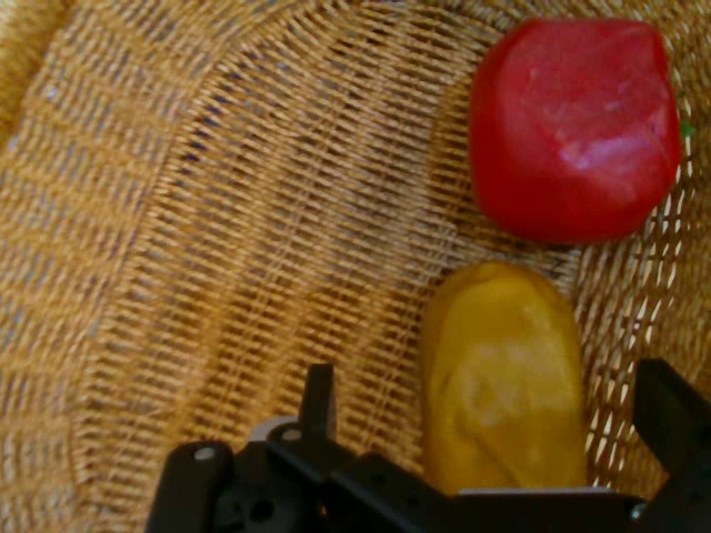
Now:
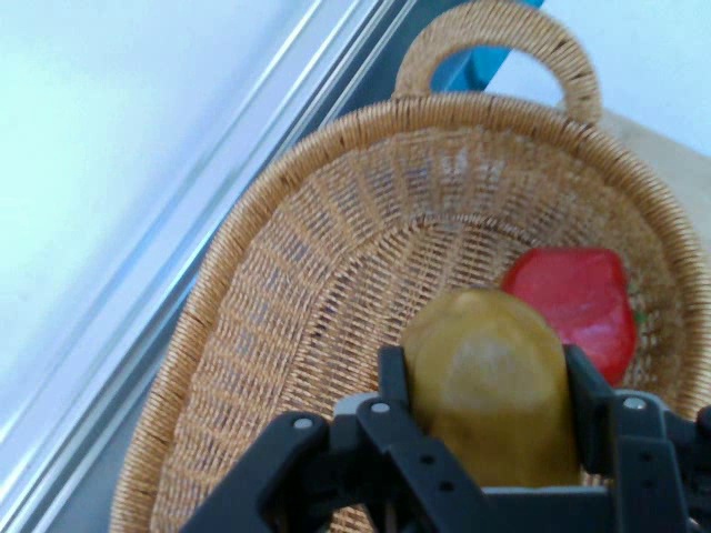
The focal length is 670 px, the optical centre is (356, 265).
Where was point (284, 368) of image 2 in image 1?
[138, 203]
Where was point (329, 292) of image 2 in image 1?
[209, 94]
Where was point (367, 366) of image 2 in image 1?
[262, 206]
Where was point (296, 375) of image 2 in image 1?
[155, 216]
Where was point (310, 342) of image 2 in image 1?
[179, 167]
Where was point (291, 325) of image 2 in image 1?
[150, 141]
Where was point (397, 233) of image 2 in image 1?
[314, 10]
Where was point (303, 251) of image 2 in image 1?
[170, 27]
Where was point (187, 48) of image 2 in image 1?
out of view
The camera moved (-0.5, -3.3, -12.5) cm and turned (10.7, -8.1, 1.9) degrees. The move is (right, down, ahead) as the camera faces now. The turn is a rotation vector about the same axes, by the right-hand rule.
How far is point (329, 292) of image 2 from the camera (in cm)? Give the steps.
Same point in image 1: (209, 94)
Lens distortion: small
Corrected for the turn = (209, 94) rotated by (-10.7, 8.1, -1.9) degrees = (306, 228)
Parallax in y = 228 - 292 = -64 px
Pixels from centre = 228 - 265 = -37 px
Depth = (focal length × move down - pixels from centre × move ahead) / parallax = (670 × (-3.3) - (-37) × (-12.5)) / (-64) = (-2211 - 462.5) / (-64) = -2673.5 / (-64) = 41.8 cm
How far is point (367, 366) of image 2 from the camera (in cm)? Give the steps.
Same point in image 1: (262, 206)
Lens distortion: small
Corrected for the turn = (262, 206) rotated by (-10.7, 8.1, -1.9) degrees = (358, 333)
Parallax in y = 333 - 366 = -33 px
Pixels from centre = 333 - 265 = 68 px
Depth = (focal length × move down - pixels from centre × move ahead) / parallax = (670 × (-3.3) - 68 × (-12.5)) / (-33) = (-2211 - (-850)) / (-33) = -1361 / (-33) = 41.2 cm
